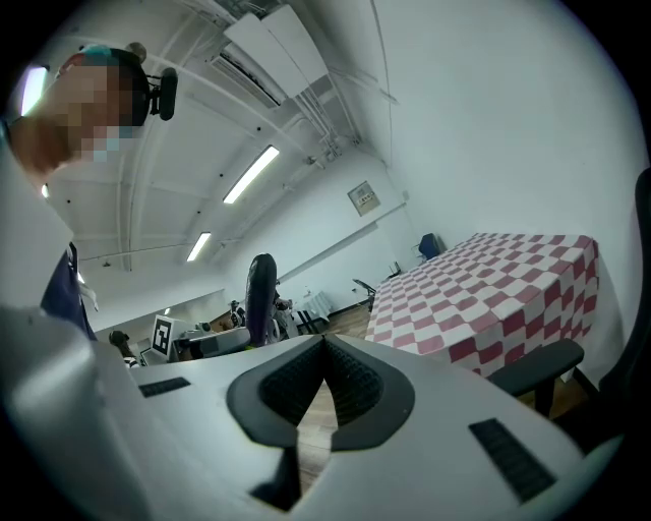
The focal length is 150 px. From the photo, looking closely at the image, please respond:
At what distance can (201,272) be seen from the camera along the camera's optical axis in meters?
4.037

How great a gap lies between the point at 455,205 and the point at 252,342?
1700mm

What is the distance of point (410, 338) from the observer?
473mm

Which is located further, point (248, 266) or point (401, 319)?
point (248, 266)

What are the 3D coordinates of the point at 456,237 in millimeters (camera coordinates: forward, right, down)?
(1454, 1503, -238)

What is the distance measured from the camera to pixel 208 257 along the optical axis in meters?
4.323

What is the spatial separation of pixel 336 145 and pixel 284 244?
243.9 cm

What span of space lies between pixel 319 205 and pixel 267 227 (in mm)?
1526

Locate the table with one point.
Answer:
(497, 286)

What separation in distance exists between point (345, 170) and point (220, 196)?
2608mm

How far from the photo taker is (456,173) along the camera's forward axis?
0.849m

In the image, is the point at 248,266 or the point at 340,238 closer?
the point at 340,238

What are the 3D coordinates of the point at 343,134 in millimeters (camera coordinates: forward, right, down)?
(2407, 327, -2302)

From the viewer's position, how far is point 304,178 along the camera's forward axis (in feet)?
10.545

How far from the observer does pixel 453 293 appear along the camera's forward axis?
552 mm

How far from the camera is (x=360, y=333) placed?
2161 millimetres

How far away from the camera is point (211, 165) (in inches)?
75.87
